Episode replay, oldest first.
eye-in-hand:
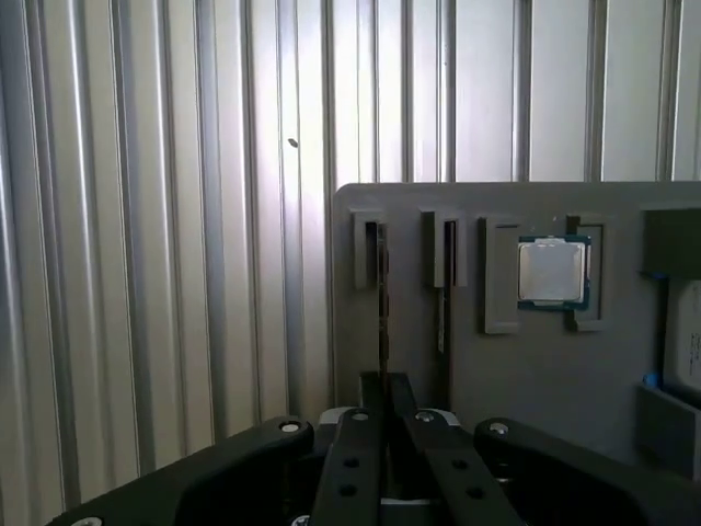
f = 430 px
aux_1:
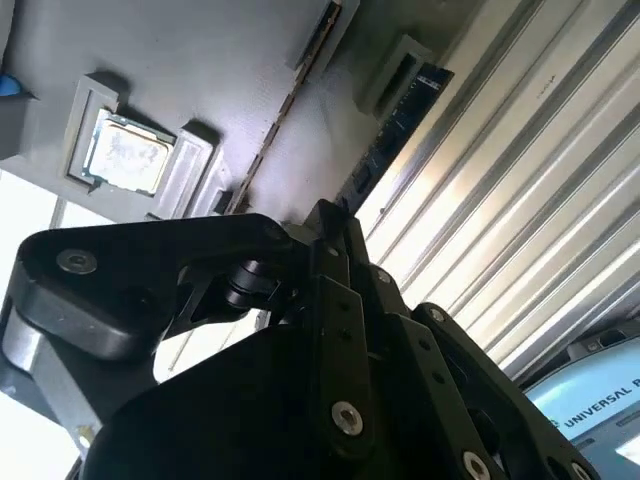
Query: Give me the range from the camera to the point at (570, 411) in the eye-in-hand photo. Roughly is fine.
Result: The depth is 23 cm.
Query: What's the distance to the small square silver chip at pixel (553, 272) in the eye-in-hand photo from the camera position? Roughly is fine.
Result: Looks like 21 cm.
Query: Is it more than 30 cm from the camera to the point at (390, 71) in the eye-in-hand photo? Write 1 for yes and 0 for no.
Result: 0
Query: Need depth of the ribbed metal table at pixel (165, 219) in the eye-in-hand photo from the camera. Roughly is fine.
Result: The ribbed metal table at pixel (165, 219) in the eye-in-hand photo sits about 22 cm away.
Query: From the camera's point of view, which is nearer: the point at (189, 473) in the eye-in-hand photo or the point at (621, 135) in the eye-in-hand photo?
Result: The point at (189, 473) in the eye-in-hand photo is the nearer one.
